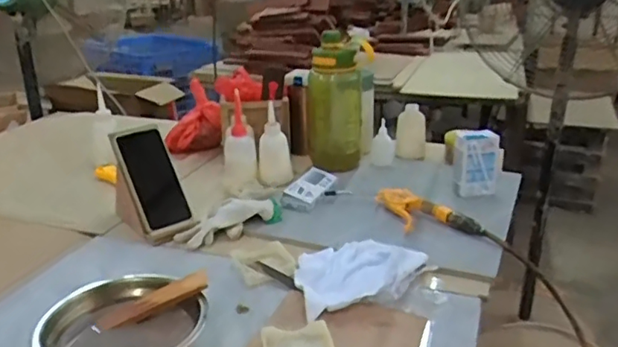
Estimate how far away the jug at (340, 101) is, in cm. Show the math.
Edges: (342, 33), (324, 171)
Physical size ≈ 27.3 cm
Size in the image = √((342 - 324)² + (171 - 33)²) = 139 px
Focal length ≈ 570 px
Distance = focal length × physical size / size in the image = 570 × 27.3 / 139 = 111.9 cm
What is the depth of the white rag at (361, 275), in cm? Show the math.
Edges: (301, 289), (428, 256)
Physical size ≈ 17.8 cm
Size in the image = √((428 - 301)² + (289 - 256)²) = 131 px
Distance = focal length × physical size / size in the image = 570 × 17.8 / 131 = 77.5 cm
